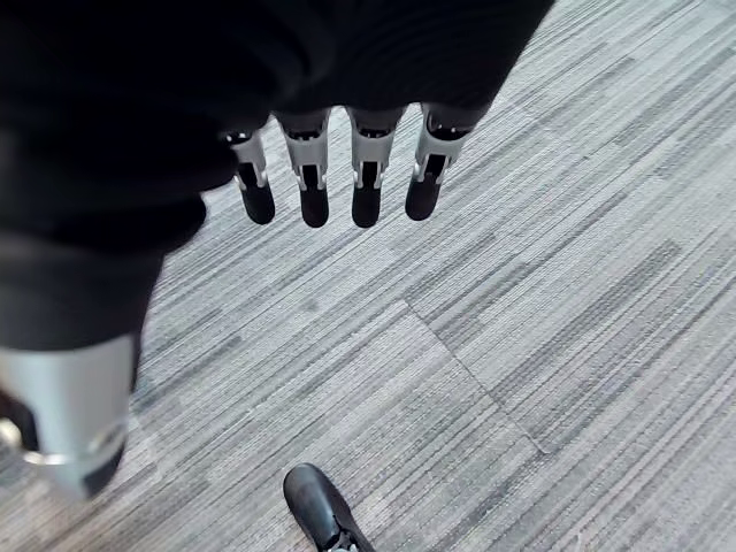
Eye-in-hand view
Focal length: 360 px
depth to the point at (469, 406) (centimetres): 52.9
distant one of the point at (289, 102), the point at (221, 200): point at (221, 200)
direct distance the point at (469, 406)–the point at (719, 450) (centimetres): 33.0
